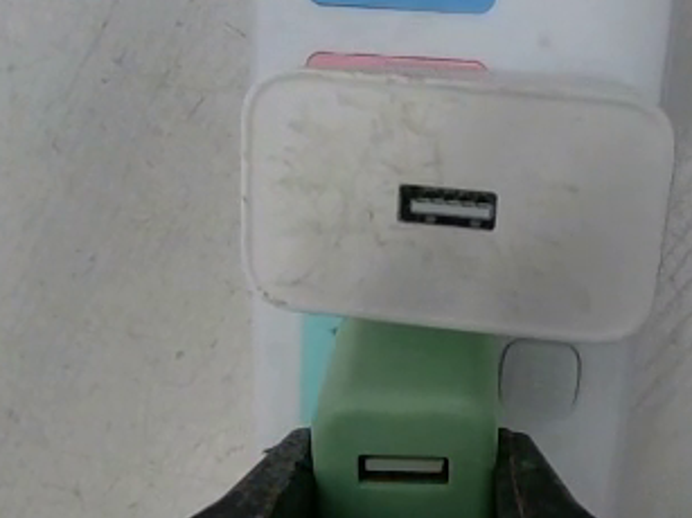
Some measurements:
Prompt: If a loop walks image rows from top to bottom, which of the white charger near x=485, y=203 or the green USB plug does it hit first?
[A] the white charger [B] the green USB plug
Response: [A] the white charger

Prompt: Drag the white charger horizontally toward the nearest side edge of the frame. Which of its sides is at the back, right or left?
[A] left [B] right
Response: [A] left

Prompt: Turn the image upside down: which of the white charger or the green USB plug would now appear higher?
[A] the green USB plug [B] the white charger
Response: [A] the green USB plug

